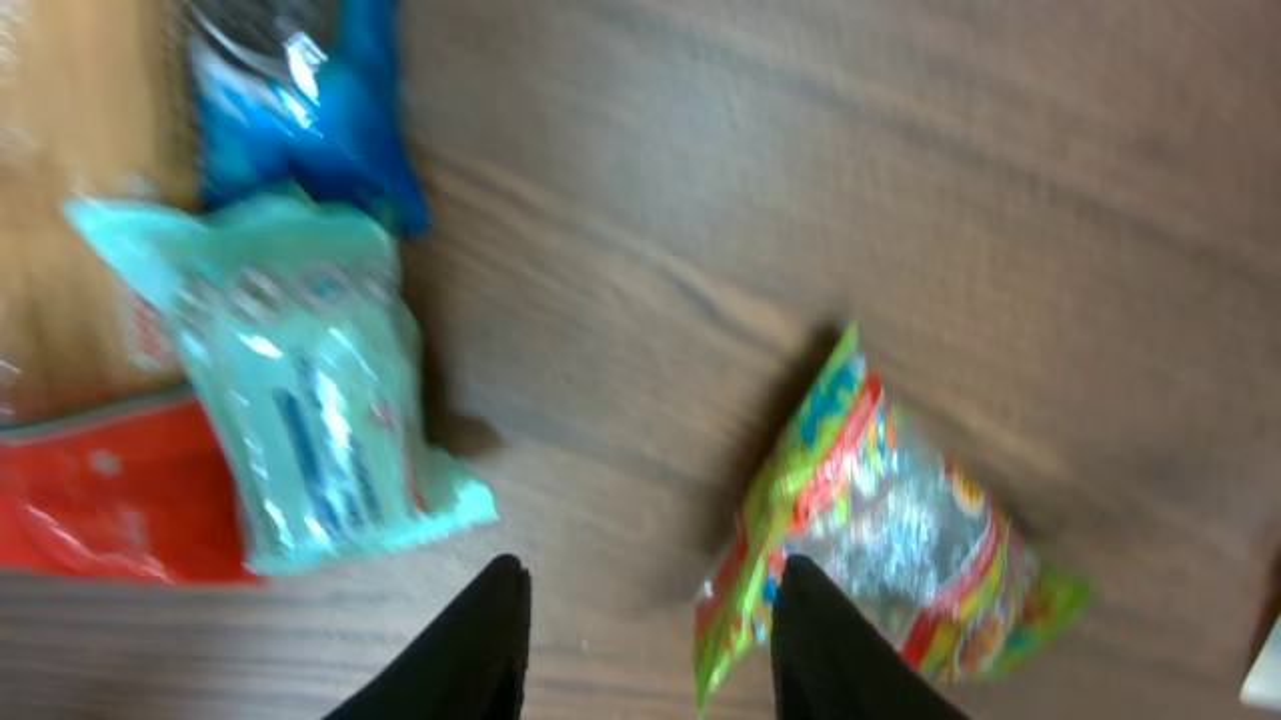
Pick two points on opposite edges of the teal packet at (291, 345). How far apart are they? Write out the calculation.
Physical size ≈ 10.9 cm
Opposite edges: (222, 213), (398, 549)
Size in the image = √((398 − 222)² + (549 − 213)²) = 379 px
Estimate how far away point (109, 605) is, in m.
0.233
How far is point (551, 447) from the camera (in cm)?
24.1
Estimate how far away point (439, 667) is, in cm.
6.4
